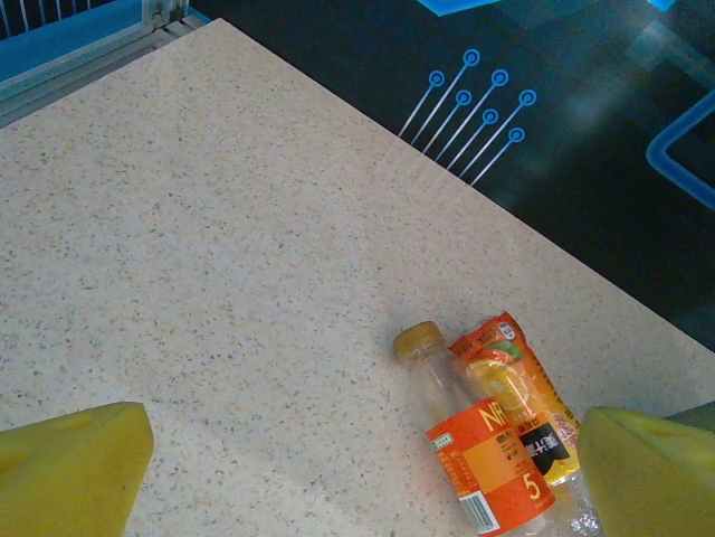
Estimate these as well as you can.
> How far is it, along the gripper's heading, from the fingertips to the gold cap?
21.1 cm.
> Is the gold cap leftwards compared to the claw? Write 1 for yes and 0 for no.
0
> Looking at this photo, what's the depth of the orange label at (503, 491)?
27.7 cm.
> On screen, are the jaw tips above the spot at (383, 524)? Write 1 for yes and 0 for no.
1.
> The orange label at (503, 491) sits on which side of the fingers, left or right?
Right.
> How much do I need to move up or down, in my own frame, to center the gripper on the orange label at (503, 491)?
Down 18.1 cm.
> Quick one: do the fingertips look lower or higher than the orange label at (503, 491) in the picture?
Higher.
